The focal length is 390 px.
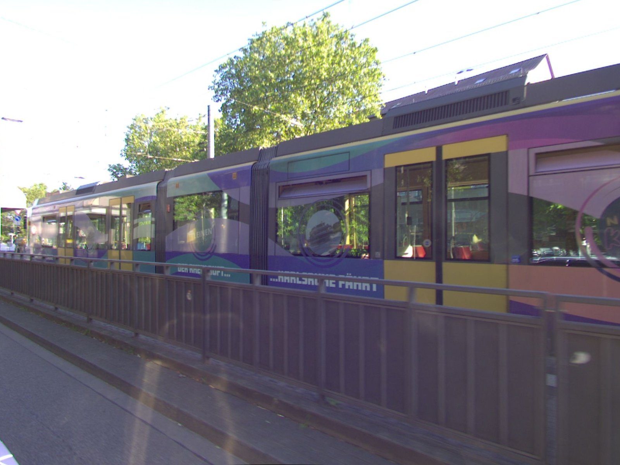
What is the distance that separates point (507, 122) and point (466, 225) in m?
1.22

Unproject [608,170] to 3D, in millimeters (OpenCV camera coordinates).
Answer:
(2926, -597, 4061)

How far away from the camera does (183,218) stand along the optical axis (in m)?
8.57

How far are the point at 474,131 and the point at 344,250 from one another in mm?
2262

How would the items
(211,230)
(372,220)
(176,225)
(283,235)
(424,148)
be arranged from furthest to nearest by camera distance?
(176,225) → (211,230) → (283,235) → (372,220) → (424,148)

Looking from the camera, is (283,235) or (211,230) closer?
(283,235)

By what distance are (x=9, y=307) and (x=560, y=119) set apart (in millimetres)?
9471

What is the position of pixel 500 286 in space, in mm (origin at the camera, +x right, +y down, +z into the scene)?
(2147, 590, 4575)

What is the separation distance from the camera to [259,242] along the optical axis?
275 inches

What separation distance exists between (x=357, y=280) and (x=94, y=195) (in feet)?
31.7

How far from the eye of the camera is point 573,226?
13.8 feet

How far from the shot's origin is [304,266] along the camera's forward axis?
249 inches

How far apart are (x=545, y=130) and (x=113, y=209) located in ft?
33.3

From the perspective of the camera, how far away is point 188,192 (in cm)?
839

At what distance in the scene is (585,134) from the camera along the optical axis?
4.15m

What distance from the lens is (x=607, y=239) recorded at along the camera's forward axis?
404 centimetres

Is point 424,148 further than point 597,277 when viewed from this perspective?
Yes

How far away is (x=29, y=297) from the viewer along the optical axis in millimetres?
7268

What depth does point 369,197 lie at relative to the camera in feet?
18.4

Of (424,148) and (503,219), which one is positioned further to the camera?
(424,148)

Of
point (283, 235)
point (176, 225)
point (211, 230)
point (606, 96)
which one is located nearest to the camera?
point (606, 96)

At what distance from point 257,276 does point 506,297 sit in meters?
4.01

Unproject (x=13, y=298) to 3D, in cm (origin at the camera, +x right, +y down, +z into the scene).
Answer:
(-623, 135, 767)
